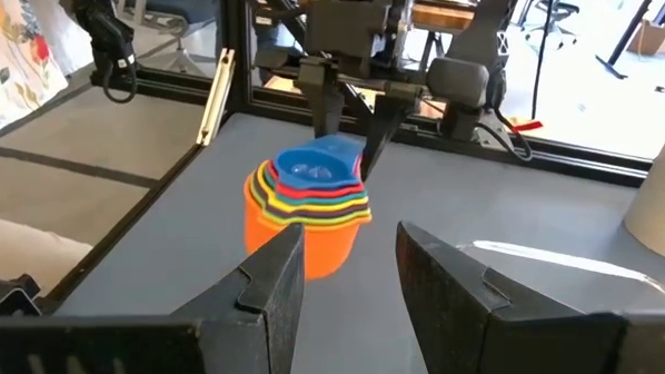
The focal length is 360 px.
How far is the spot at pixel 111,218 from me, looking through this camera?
40.6 cm
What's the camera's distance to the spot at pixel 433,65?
26.1 cm
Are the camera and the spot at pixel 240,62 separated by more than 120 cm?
No
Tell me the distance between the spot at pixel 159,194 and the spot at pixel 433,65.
34.5 cm
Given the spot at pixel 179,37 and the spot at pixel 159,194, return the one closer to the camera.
The spot at pixel 159,194
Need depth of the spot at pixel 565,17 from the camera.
378.3 cm
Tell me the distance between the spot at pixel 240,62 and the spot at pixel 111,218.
30.1 cm
